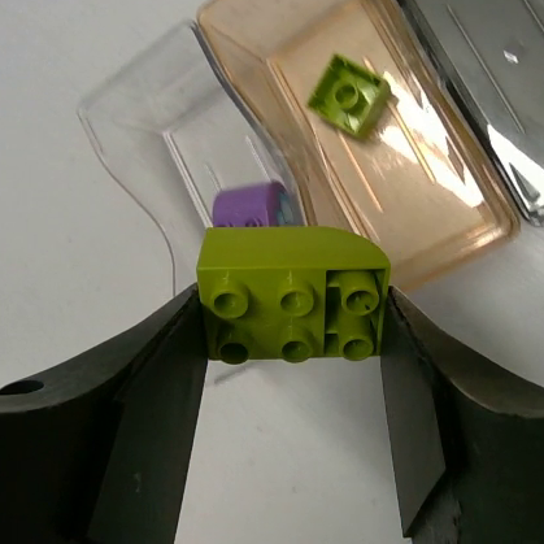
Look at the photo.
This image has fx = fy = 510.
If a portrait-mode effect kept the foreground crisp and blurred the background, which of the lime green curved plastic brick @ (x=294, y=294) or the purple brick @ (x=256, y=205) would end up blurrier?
the purple brick

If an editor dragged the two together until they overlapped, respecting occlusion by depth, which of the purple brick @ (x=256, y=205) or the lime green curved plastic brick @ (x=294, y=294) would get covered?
the purple brick

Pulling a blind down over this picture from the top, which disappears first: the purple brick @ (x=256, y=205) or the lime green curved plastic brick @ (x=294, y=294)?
the purple brick

